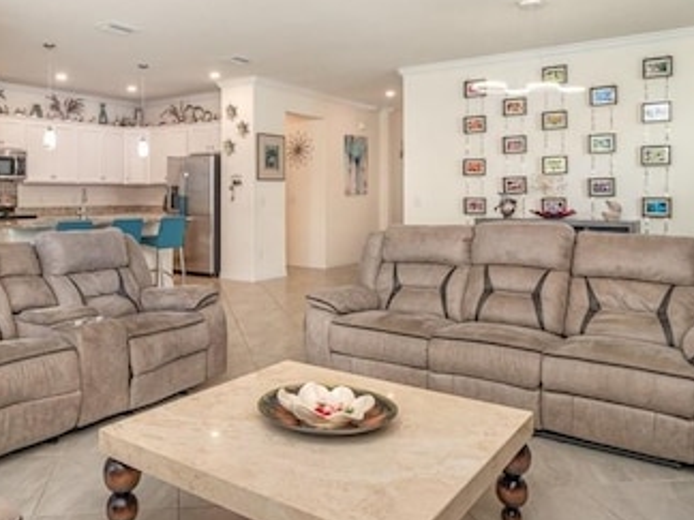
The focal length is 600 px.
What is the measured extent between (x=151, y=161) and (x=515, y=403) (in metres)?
6.97

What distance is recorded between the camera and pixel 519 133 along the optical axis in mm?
6734

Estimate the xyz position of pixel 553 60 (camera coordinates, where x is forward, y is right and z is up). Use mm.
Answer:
(6511, 2099, 2115)

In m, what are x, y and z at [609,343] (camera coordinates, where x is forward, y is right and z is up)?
(3.20, 1.23, -0.38)

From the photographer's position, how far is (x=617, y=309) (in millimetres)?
3473

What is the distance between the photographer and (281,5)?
179 inches

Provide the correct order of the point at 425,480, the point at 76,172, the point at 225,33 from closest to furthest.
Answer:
the point at 425,480, the point at 225,33, the point at 76,172

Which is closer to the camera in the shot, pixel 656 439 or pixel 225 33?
pixel 656 439

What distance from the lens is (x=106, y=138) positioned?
8.15 m

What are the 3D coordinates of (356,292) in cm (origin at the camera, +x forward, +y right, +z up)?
(395, 3, -19)

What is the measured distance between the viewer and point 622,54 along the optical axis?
624 centimetres

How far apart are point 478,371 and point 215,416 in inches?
64.0

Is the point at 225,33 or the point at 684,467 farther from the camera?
the point at 225,33

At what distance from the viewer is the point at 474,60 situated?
6.80m

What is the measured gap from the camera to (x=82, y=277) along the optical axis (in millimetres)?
3431

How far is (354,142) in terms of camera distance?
31.8 feet

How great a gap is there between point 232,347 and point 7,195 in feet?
15.1

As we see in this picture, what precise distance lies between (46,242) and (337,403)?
2237 mm

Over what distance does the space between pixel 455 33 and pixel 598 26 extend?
1.25m

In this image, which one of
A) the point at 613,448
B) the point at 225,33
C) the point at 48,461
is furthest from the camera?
the point at 225,33

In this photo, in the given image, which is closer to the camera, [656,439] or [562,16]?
[656,439]

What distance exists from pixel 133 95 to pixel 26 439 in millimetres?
6949

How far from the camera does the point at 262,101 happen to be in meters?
7.50
